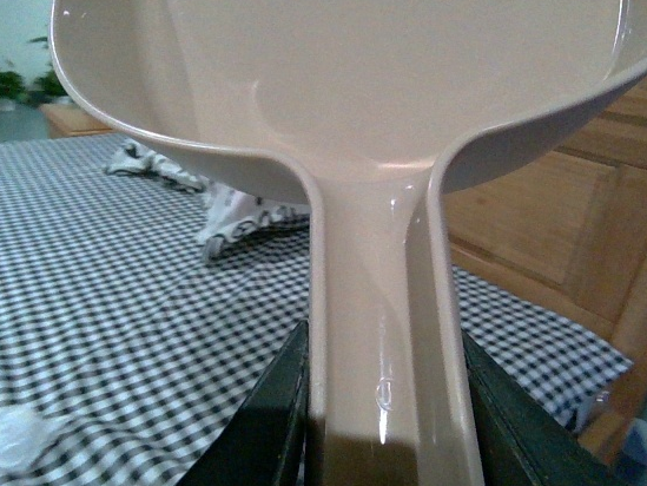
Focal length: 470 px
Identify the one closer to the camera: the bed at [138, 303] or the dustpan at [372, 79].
dustpan
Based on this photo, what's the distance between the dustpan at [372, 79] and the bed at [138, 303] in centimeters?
53.9
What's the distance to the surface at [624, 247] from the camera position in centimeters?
63.2
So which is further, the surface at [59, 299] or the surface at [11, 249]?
surface at [11, 249]
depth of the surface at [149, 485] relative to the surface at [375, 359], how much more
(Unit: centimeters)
27.3
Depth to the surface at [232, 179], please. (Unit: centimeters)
11.8
